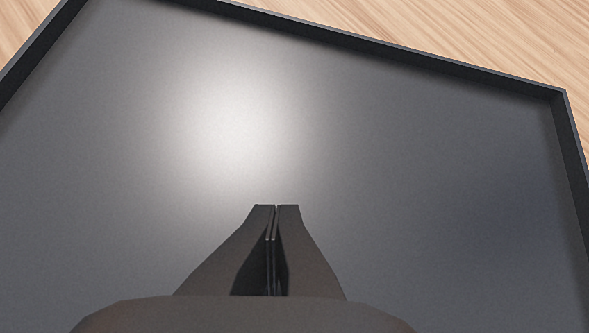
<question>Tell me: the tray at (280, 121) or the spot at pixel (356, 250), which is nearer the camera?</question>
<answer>the spot at pixel (356, 250)</answer>
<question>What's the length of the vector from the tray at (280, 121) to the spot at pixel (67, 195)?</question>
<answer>~106 millimeters</answer>
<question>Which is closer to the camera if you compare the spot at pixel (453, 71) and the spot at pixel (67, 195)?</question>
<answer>the spot at pixel (67, 195)</answer>
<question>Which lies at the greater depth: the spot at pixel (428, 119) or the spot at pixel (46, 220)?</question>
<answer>the spot at pixel (428, 119)</answer>
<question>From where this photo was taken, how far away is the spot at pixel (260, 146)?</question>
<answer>~171 millimeters</answer>
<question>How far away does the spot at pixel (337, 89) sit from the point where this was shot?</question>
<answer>~197 millimeters</answer>
